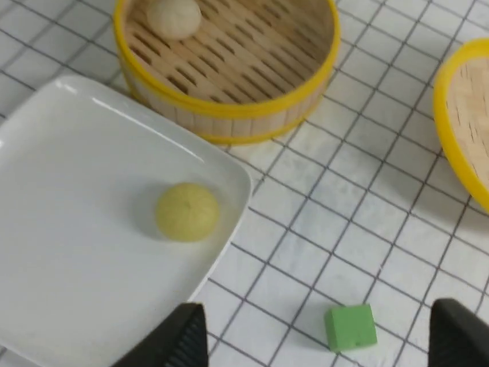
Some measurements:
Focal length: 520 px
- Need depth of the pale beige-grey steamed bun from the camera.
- about 533 mm
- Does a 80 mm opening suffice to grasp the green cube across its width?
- yes
